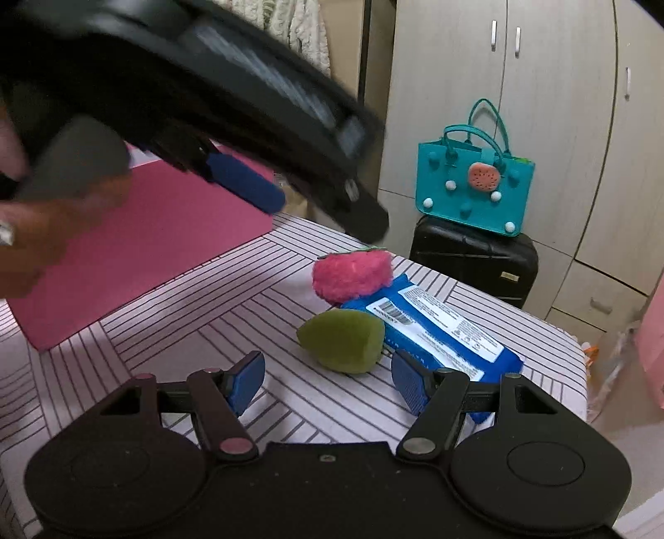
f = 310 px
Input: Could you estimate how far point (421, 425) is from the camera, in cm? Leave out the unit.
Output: 6.5
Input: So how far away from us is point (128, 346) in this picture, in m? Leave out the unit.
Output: 0.191
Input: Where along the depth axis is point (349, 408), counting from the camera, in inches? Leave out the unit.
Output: 6.8
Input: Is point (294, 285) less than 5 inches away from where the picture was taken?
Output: No.
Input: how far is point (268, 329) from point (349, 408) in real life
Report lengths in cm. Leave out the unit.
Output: 8.4
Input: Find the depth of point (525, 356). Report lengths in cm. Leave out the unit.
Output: 21.2
